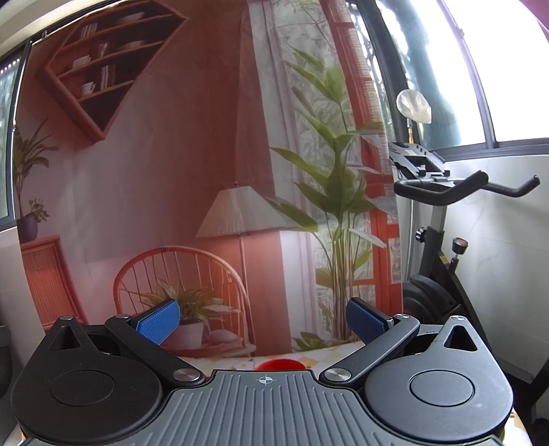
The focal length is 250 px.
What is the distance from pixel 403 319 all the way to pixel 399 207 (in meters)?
1.158

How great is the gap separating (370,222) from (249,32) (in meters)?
0.705

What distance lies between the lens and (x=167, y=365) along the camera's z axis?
0.060m

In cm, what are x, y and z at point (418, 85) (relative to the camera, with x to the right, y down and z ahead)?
(91.3, -90.1, 109.2)

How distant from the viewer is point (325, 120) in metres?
0.680

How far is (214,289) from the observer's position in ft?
2.347

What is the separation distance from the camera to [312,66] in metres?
0.651

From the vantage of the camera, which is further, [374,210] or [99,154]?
[374,210]

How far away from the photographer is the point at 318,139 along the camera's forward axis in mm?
686

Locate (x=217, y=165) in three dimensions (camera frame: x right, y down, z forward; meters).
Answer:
(-0.118, -0.194, 0.652)

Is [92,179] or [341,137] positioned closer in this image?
[92,179]

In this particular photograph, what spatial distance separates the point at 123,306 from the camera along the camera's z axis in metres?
0.681

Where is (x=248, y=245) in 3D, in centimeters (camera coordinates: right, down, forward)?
(-3.9, 1.5, 70.0)

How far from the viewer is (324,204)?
714mm

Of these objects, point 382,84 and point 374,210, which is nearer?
point 374,210

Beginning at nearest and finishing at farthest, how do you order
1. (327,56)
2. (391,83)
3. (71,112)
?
(71,112) → (327,56) → (391,83)

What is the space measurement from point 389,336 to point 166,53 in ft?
2.726

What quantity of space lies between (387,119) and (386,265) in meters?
0.902

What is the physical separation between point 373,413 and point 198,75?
2.558ft

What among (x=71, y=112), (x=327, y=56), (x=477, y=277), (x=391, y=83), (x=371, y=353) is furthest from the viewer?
(x=391, y=83)

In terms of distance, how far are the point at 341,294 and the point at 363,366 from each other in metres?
0.737

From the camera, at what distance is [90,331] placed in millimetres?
76

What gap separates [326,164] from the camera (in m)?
0.699
